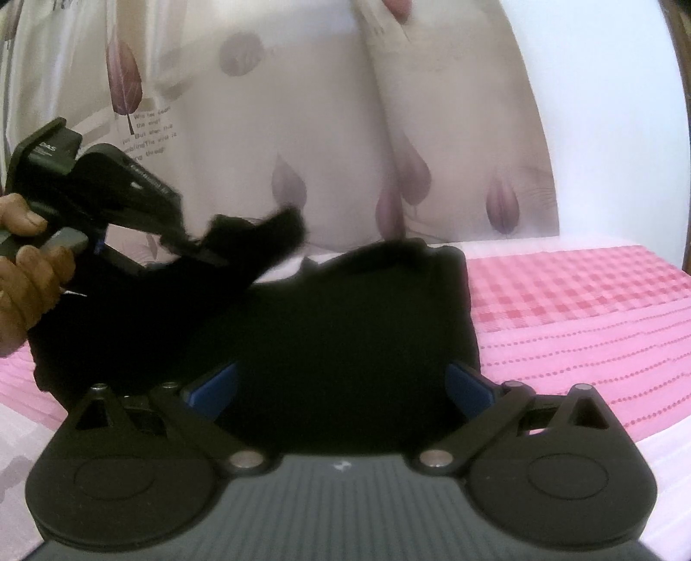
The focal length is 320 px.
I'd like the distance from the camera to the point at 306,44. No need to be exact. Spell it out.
Three hundred fifty-four millimetres.
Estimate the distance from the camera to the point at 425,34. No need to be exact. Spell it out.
Three hundred twenty-six millimetres.
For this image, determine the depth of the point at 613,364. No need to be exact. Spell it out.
One hundred sixty-three millimetres.
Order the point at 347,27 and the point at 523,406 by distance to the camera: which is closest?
The point at 523,406.
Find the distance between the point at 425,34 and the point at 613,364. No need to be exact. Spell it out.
Four hundred thirty-four millimetres.
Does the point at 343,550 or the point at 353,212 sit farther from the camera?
The point at 353,212.
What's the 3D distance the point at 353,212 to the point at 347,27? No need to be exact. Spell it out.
Two hundred seventy-one millimetres.
